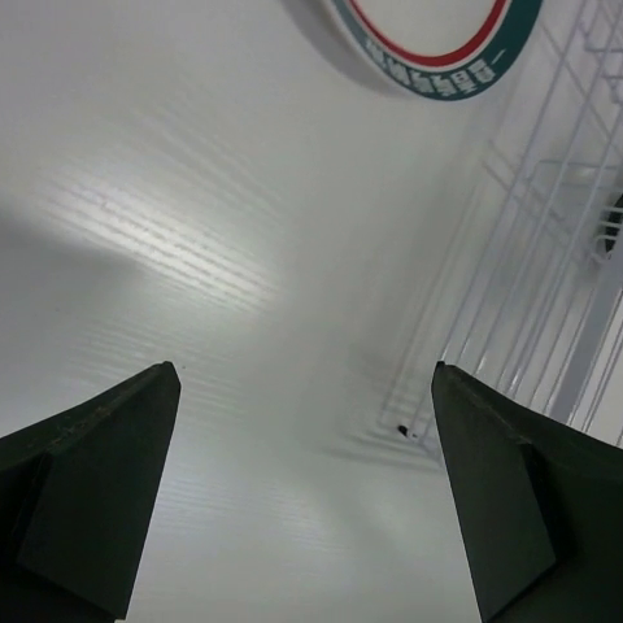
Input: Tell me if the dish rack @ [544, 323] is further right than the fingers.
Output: yep
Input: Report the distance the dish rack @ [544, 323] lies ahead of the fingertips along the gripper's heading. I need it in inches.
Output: 7.7 in ahead.
